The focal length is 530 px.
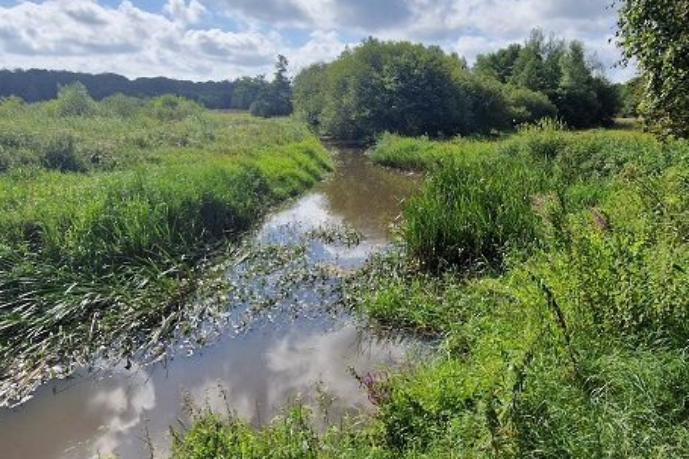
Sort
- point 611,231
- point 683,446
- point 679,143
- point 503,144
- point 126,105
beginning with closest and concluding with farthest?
point 683,446 < point 611,231 < point 679,143 < point 503,144 < point 126,105

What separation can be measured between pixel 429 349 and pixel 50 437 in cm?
436

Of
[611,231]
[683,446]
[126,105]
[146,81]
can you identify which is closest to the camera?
[683,446]

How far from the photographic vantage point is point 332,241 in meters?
12.5

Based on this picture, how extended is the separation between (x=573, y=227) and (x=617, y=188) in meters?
4.92

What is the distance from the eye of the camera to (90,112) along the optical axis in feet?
95.1

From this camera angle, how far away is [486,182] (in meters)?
10.2

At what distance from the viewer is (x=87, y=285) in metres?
8.49

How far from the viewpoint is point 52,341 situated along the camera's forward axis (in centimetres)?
741

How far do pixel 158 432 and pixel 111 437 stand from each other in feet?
1.59

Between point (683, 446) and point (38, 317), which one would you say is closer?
point (683, 446)

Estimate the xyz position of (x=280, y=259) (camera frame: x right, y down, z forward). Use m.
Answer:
(-1.27, 0.61, 10.73)

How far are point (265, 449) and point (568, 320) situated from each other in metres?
3.03

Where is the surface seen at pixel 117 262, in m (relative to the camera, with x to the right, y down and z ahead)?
(-3.91, 0.57, 9.34)

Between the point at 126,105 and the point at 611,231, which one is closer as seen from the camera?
the point at 611,231

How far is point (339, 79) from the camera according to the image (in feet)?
115

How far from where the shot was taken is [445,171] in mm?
10891

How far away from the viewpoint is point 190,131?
24803 millimetres

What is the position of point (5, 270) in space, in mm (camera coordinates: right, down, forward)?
(-5118, 613, 8288)

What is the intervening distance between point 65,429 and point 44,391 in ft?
2.99

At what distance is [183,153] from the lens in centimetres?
1826

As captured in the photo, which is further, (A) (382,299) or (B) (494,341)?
(A) (382,299)

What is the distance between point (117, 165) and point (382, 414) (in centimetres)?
1349
